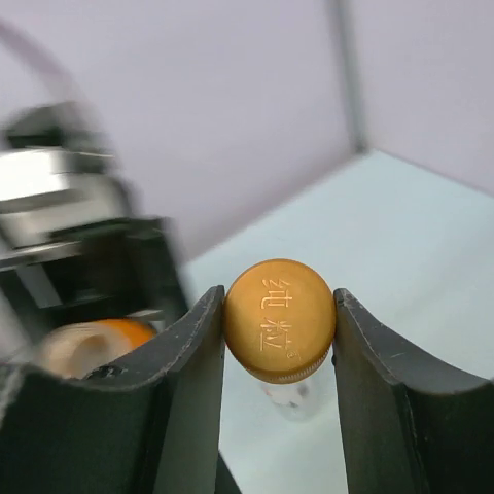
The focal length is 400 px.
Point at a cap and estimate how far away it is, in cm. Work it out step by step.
Pixel: (278, 316)
Endpoints: (279, 259), (279, 383)
Apparent span = 383 − 259 = 124 px
Physical span ≈ 4.0 cm
Distance from the camera = focal length × physical span ÷ apparent span = 400 × 4.0 ÷ 124 = 12.9 cm
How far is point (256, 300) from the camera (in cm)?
13.1
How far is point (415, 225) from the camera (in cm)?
81.3
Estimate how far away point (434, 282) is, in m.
0.70
